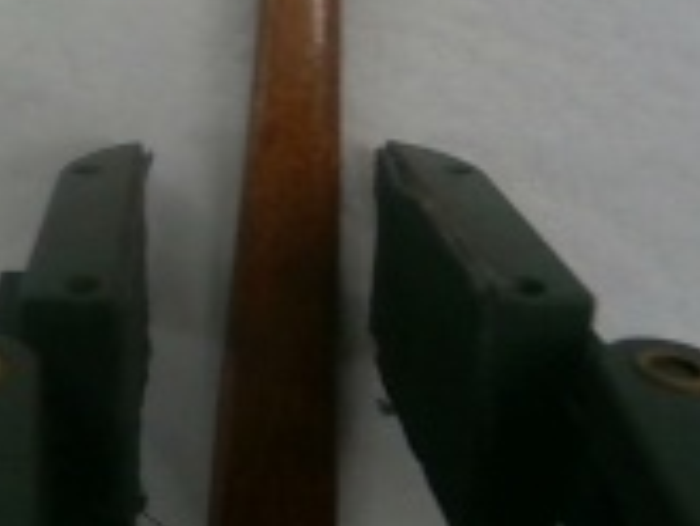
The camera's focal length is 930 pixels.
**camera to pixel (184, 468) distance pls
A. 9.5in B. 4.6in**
B. 4.6in

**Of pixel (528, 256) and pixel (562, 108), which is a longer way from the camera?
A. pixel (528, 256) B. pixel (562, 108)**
B. pixel (562, 108)

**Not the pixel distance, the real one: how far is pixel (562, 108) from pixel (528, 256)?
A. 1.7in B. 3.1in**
A. 1.7in

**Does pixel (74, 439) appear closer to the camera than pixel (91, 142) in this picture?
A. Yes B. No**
A. Yes

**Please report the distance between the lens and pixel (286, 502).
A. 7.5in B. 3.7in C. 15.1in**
B. 3.7in

